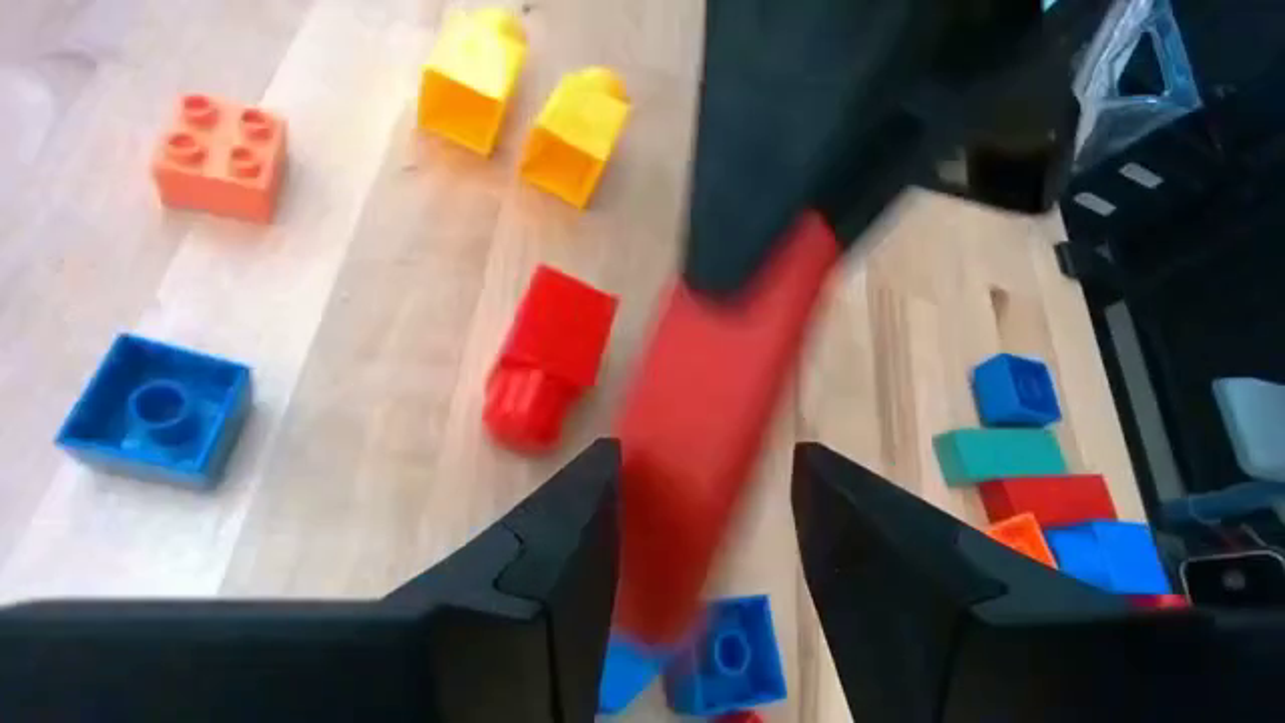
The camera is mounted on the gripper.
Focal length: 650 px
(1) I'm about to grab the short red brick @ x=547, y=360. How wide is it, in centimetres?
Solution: 3.1 centimetres.
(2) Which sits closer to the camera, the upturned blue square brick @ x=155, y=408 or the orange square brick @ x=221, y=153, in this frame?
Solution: The upturned blue square brick.
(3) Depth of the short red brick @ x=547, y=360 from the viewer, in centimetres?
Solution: 20.7 centimetres.
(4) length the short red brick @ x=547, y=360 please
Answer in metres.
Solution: 0.062 metres.
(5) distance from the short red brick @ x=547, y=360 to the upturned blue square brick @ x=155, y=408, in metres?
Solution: 0.106 metres.
